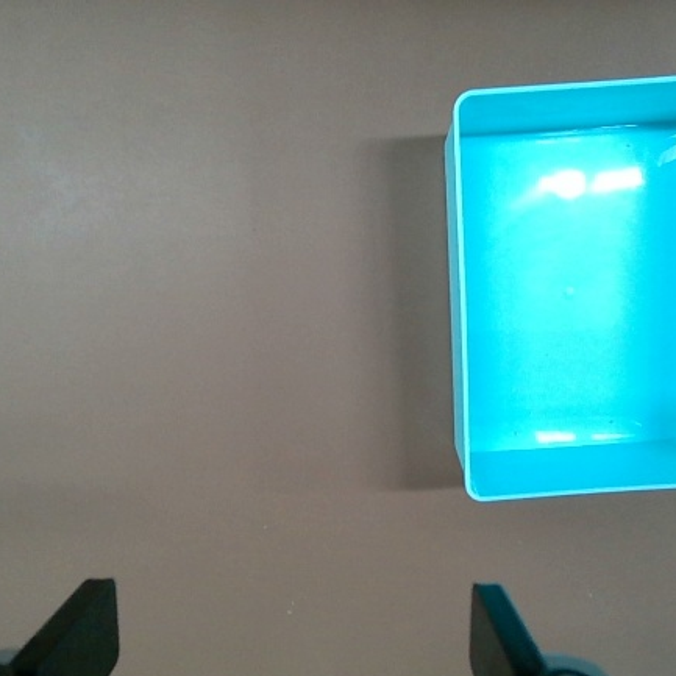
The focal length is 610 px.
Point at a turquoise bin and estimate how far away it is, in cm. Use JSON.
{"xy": [611, 202], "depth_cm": 55.9}
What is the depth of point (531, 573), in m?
0.622
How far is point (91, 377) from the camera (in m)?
0.587
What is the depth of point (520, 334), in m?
0.581
